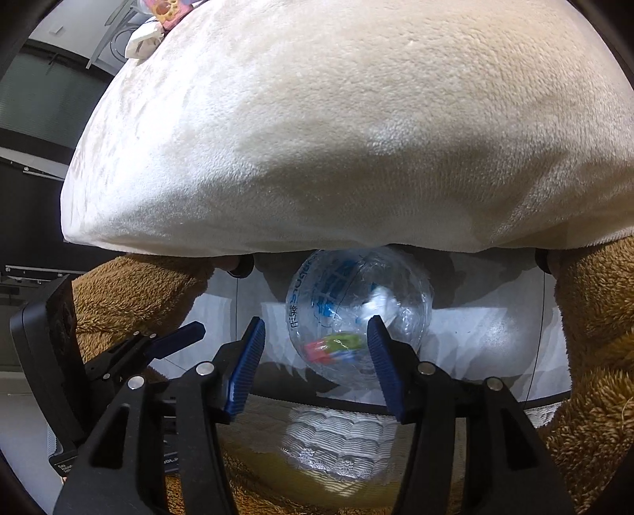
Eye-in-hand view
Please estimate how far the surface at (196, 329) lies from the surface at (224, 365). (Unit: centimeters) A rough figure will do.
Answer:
14 cm
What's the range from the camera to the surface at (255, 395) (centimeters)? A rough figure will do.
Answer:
47 cm
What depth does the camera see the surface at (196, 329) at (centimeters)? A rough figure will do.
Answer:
20 cm
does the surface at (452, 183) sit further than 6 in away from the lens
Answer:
nope
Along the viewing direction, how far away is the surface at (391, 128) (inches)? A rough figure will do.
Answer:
3 in
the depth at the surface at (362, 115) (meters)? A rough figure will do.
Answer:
0.07 m
